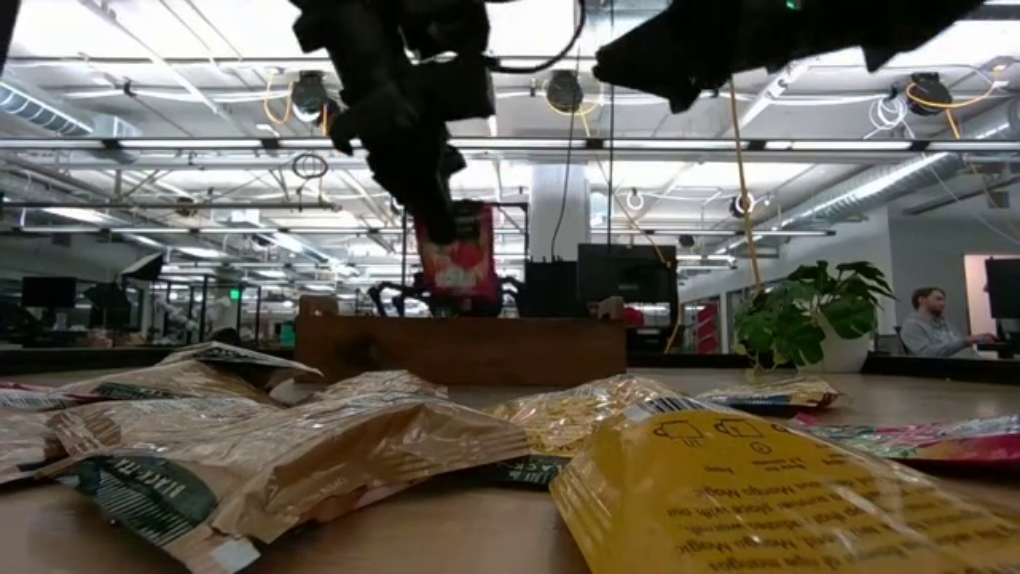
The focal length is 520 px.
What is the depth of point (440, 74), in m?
0.399
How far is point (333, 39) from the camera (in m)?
0.412
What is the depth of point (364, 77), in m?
0.404
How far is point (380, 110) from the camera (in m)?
0.334
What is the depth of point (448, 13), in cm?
42.3
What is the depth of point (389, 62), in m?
0.405
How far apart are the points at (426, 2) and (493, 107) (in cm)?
9.8
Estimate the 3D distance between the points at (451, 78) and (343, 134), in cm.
10.5
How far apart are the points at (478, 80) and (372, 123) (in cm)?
10.3
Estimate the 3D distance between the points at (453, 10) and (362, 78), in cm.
9.5
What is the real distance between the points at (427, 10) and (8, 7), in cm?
32.9
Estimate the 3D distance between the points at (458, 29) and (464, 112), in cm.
7.0
